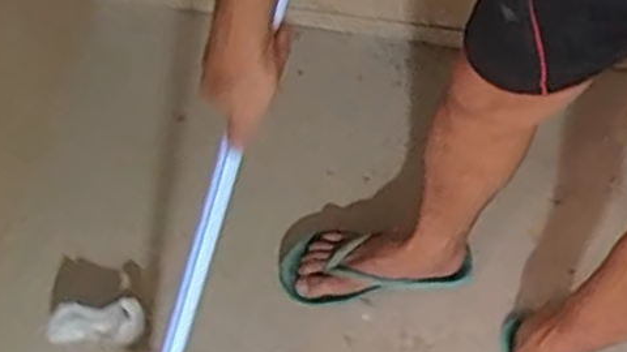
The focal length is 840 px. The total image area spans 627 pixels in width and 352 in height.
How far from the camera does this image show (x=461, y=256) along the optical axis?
1113 mm

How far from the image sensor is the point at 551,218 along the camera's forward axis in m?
1.20

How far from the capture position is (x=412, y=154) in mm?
1222

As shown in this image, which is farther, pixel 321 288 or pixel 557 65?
pixel 321 288

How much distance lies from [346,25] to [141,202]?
420 mm

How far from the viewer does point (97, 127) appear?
3.950 feet

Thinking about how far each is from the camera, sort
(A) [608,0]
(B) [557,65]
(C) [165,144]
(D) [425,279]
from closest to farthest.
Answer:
1. (A) [608,0]
2. (B) [557,65]
3. (D) [425,279]
4. (C) [165,144]

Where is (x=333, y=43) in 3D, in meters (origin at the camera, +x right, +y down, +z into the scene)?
(0.032, -0.209, 1.317)

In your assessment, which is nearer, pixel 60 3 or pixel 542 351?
pixel 542 351

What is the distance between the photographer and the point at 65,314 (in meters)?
1.02

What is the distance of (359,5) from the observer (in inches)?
51.86

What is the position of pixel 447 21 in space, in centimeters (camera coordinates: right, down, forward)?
(20.2, -23.3, 125.2)

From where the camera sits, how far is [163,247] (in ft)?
3.70

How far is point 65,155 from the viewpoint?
3.751 ft

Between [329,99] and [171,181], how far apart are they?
0.934ft

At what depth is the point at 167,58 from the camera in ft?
4.43

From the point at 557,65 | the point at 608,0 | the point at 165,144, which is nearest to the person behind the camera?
the point at 608,0

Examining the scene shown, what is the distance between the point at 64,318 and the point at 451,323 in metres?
0.49

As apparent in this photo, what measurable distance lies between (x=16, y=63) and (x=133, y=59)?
0.25m

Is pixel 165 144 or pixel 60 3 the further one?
pixel 165 144

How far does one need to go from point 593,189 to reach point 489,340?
0.980 feet

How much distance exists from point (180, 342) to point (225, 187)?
17.1cm

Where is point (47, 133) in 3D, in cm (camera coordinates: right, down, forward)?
(-35.3, -5.6, 111.9)
